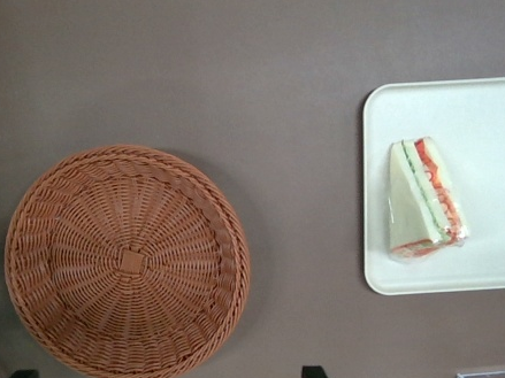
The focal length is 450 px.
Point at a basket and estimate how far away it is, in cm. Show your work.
Pixel: (128, 257)
Endpoints: (40, 177), (214, 351)
Apparent size = √((214 - 40)² + (351 - 177)²) = 246 px
Real size ≈ 29.2 cm
Distance from the camera = focal length × real size / apparent size = 450 × 29.2 / 246 = 53.4 cm
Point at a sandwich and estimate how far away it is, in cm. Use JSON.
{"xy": [427, 221], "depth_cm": 48.3}
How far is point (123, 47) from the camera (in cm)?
54.0
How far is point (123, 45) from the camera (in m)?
0.539
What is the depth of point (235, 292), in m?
0.535
